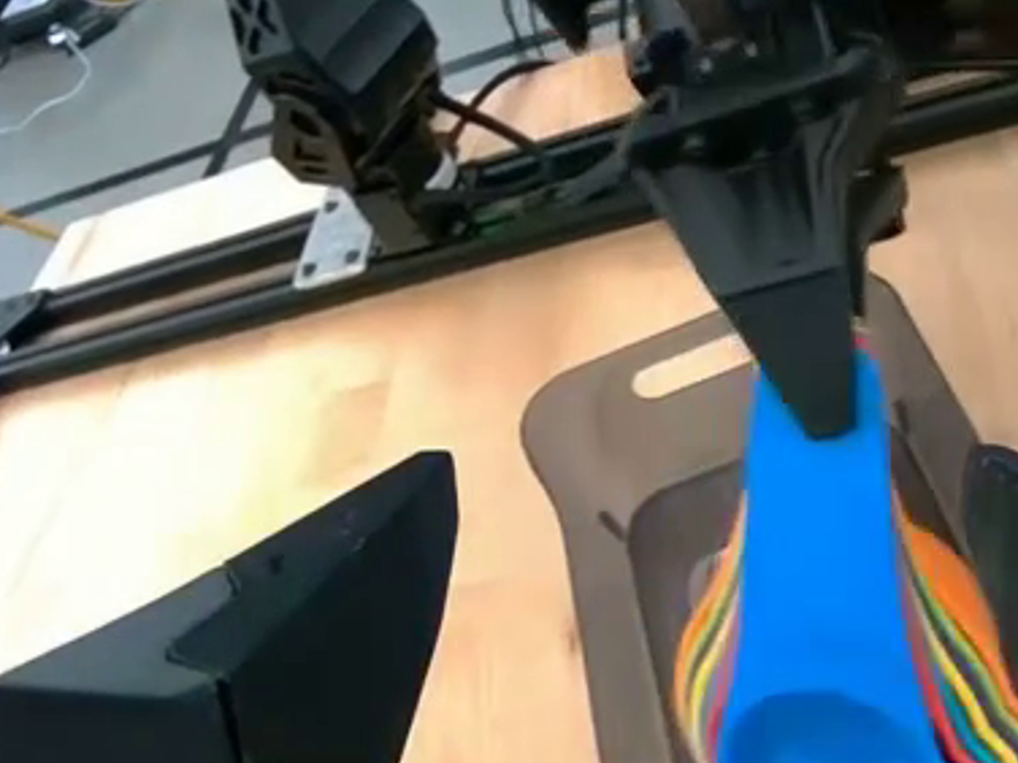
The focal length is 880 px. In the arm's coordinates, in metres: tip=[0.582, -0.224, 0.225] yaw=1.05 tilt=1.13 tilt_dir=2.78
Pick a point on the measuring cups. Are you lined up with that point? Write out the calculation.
Measuring cups: at (851, 626)
Going straight down, the gripper lands: below the image
Error right in the image ≈ 0.004 m
Error up in the image ≈ 0.027 m
Image right, in the arm's axes = (cos(yaw), sin(yaw)) = (cos(1.05), sin(1.05)) = (0.498, 0.867)
Image up, in the arm's axes = (-sin(yaw), cos(yaw)) = (-0.867, 0.498)
Move = error right × image right + error up × image up = 0.004 × (0.498, 0.867) + 0.027 × (-0.867, 0.498) = (-0.021, 0.017) m
New position = tip + move = (0.582, -0.224) + (-0.021, 0.017) = (0.561, -0.207) m
Distance to move = √((-0.021)² + 0.017²) = 0.027 m
Lined up (within 0.02 m)? 0.027 ≥ 0.02, so no
